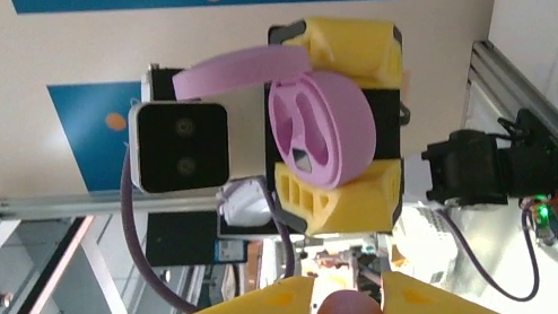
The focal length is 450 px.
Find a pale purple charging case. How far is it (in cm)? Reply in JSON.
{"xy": [320, 112], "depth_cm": 13.6}
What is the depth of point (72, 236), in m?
3.297
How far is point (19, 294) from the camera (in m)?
3.123
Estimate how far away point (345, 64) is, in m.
0.151
